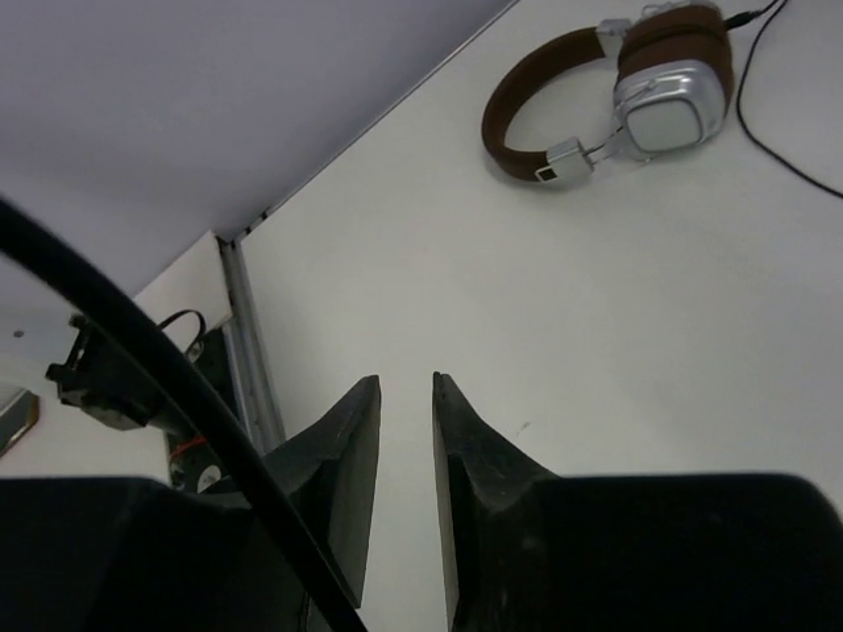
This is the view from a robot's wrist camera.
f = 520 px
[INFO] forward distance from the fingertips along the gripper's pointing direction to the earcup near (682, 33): 28.4 cm.
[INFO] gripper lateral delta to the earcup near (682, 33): Right 17.9 cm.
